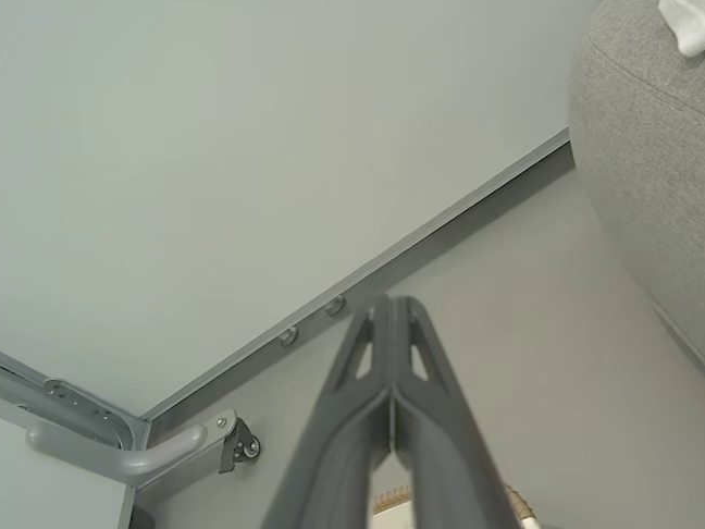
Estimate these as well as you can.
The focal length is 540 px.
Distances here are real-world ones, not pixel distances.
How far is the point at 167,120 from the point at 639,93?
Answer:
512 millimeters
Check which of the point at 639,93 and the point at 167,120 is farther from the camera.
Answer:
The point at 167,120
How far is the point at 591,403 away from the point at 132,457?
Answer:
651 millimeters
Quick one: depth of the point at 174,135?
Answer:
641 millimeters
